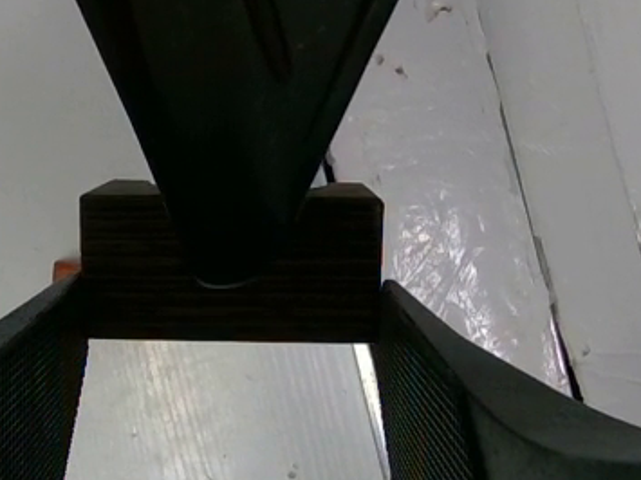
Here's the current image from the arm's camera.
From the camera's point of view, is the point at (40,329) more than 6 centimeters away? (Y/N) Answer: Y
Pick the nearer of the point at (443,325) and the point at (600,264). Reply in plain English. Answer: The point at (443,325), by the look of it.
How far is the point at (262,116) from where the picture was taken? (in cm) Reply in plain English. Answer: I'd say 10.6 centimeters.
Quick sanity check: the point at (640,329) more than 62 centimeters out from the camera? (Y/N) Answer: N
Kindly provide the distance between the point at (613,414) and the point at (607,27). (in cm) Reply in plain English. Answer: Best guess: 19.9 centimeters.
